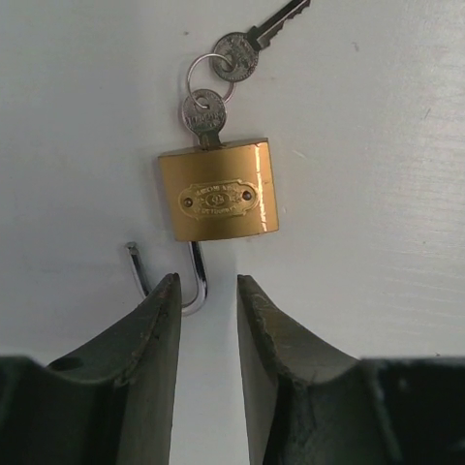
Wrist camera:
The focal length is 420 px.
width of the key located at 202,108 (centimetres) ... 1.5
the padlock located at 220,189 measured width (centimetres) ... 3.7
spatial distance the key located at 202,108 to the padlock located at 220,189 (centimetres) ... 2.7
